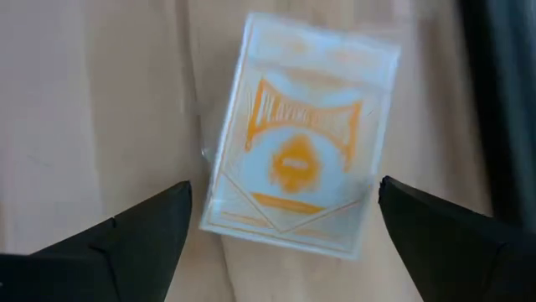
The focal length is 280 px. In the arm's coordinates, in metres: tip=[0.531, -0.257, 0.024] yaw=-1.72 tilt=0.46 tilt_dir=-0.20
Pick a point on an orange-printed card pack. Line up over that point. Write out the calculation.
Orange-printed card pack: at (301, 178)
Where the gripper would land: (292, 196)
Offset right in the image ≈ 0.003 m
Offset up in the image ≈ 0.008 m
Image right, in the arm's axes = (cos(yaw), sin(yaw)) = (cos(-1.72), sin(-1.72)) = (-0.149, -0.989)
Image up, in the arm's axes = (-sin(yaw), cos(yaw)) = (0.989, -0.149)
Move = offset right · image right + offset up · image up = 0.003 · (-0.149, -0.989) + 0.008 · (0.989, -0.149) = (0.007, -0.004) m
Goal = tip + move = (0.531, -0.257) + (0.007, -0.004) = (0.538, -0.261) m
Length of the move = √(0.007² + (-0.004)²) = 0.008 m
Lined up before moving (within 0.02 m)? 0.008 < 0.02, so yes
